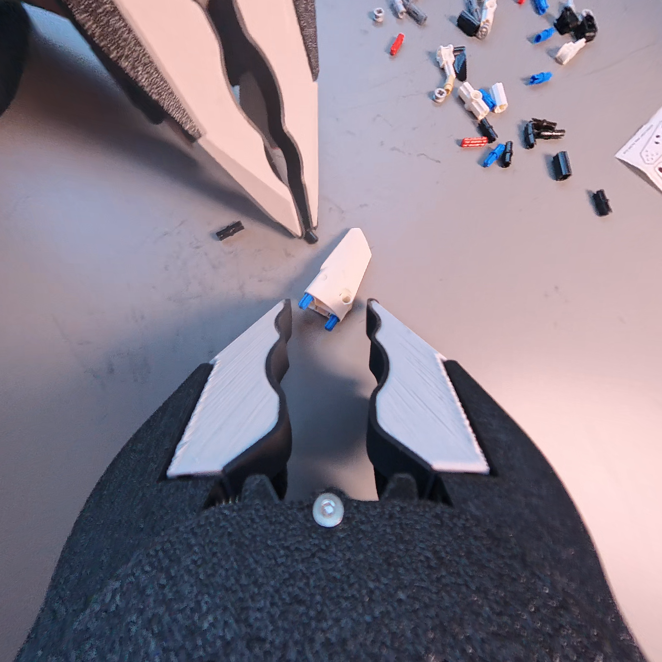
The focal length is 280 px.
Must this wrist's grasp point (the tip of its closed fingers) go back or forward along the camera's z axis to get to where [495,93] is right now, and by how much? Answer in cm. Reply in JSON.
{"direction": "forward", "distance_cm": 3.0}

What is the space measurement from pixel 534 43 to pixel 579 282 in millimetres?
179

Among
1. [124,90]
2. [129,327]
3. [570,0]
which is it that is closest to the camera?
[124,90]

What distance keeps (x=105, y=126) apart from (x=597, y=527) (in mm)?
360

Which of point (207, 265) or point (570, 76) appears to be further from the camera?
point (570, 76)

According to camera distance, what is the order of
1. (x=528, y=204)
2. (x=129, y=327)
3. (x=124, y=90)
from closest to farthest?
1. (x=124, y=90)
2. (x=129, y=327)
3. (x=528, y=204)

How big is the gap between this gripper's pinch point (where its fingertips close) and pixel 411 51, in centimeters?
19.4

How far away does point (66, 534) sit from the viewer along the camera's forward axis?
0.13 m

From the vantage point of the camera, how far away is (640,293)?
0.17 m

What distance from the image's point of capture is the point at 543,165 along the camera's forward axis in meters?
0.18

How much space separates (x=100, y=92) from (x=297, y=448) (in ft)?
0.83

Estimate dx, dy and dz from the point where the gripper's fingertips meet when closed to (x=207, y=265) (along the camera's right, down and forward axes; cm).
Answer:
(-7.2, -2.3, 0.8)

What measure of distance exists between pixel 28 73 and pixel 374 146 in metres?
0.23

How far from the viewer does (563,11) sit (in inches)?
7.64

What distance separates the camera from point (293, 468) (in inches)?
5.60

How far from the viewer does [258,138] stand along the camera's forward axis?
12.3cm

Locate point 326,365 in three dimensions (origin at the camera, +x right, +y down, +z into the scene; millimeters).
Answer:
(-3, 19, 153)

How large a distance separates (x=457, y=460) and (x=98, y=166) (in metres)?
0.24

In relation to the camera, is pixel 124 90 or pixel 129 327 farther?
pixel 129 327

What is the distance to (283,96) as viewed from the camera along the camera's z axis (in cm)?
12.3

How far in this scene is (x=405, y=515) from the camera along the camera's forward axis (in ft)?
0.17

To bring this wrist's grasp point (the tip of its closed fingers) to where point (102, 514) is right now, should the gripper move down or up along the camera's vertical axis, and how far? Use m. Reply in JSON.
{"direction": "down", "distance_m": 0.050}

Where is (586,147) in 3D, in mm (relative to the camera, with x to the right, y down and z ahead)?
(169, -121, 183)

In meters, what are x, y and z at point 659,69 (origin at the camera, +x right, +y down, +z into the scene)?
(0.233, -0.185, 0.197)

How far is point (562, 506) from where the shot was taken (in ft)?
0.18

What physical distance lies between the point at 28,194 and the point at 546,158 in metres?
0.32

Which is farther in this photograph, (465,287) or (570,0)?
(570,0)
